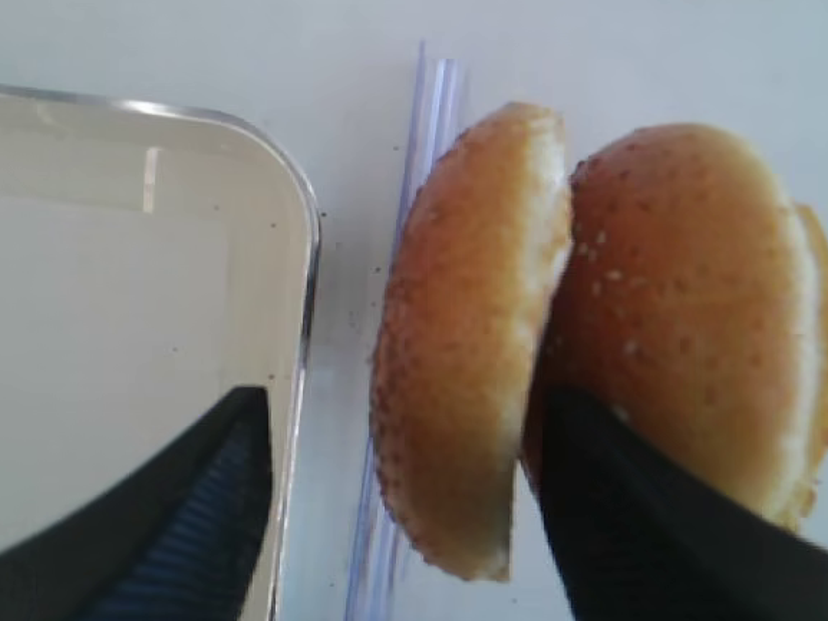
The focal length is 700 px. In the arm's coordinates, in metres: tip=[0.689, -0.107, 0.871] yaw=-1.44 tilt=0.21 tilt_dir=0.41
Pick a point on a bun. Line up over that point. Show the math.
Bun: pixel (485, 238)
Spot straight below the gripper: (406, 432)
Error right in the image ≈ 0.012 m
Error up in the image ≈ 0.036 m
Image right, in the arm's axes = (cos(yaw), sin(yaw)) = (cos(-1.44), sin(-1.44)) = (0.130, -0.991)
Image up, in the arm's axes = (-sin(yaw), cos(yaw)) = (0.991, 0.130)
Move = error right × image right + error up × image up = 0.012 × (0.130, -0.991) + 0.036 × (0.991, 0.130) = (0.037, -0.007) m
Goal = tip + move = (0.689, -0.107) + (0.037, -0.007) = (0.726, -0.114) m
Distance to move = √(0.037² + (-0.007)²) = 0.038 m
Lined up already (within 0.02 m)? 0.038 ≥ 0.02, so no
